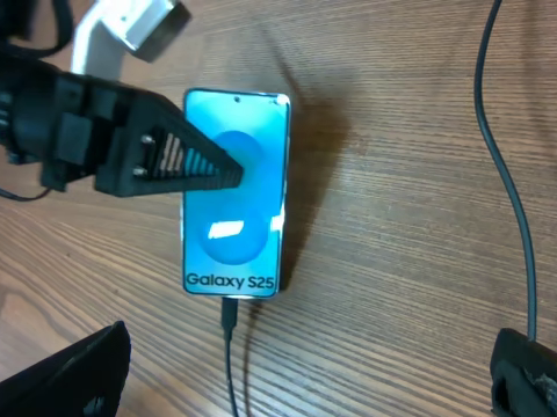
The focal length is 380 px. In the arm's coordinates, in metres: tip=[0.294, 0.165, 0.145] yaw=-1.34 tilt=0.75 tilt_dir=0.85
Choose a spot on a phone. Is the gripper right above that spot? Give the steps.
Phone: pixel (247, 214)
Where the gripper would land: (431, 300)
Gap right in the picture ~ -0.112 m
Gap up in the picture ~ 0.055 m
Picture right, in the arm's axes = (cos(yaw), sin(yaw)) = (cos(-1.34), sin(-1.34)) = (0.229, -0.973)
Picture up, in the arm's axes = (-sin(yaw), cos(yaw)) = (0.973, 0.229)
Move = gap right * picture right + gap up * picture up = -0.112 * (0.229, -0.973) + 0.055 * (0.973, 0.229) = (0.028, 0.122) m
New position = tip + move = (0.294, 0.165) + (0.028, 0.122) = (0.322, 0.287) m
Distance to move = sqrt(0.028**2 + 0.122**2) = 0.125 m
Lined up (within 0.02 m)? 0.125 >= 0.02, so no
